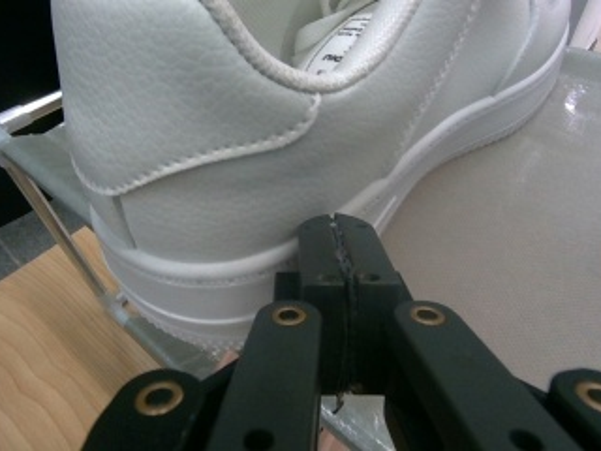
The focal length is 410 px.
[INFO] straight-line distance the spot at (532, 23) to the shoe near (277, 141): 6 in
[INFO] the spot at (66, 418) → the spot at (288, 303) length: 12 in
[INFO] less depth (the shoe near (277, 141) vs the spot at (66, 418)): the shoe near (277, 141)
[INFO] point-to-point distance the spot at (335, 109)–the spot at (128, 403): 3 in
